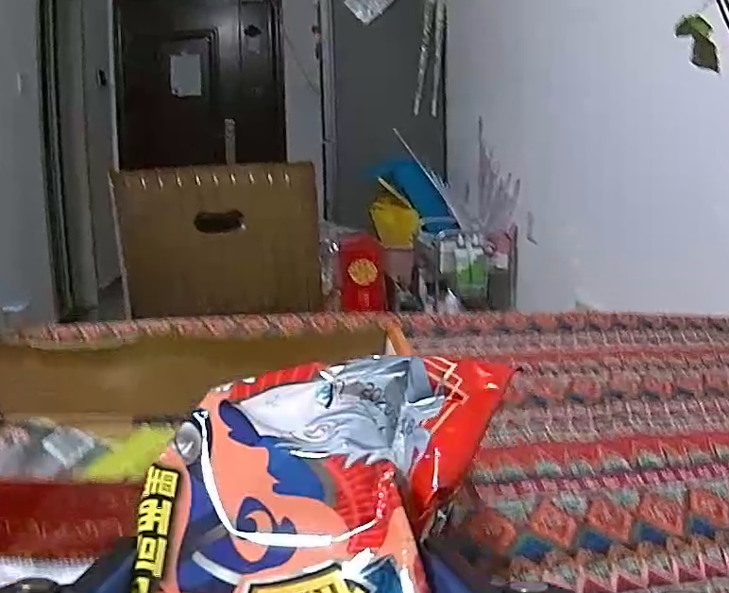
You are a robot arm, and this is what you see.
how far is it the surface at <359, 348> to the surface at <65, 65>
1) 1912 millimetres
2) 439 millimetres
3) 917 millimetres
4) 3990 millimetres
4
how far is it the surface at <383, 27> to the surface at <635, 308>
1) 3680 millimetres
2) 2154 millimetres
2
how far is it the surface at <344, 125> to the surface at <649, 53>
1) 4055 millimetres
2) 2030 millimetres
2
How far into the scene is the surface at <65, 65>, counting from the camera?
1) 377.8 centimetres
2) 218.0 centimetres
1
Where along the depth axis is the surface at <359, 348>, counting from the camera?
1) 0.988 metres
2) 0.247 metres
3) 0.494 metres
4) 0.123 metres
3
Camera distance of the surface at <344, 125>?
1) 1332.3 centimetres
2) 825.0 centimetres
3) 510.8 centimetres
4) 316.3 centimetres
4
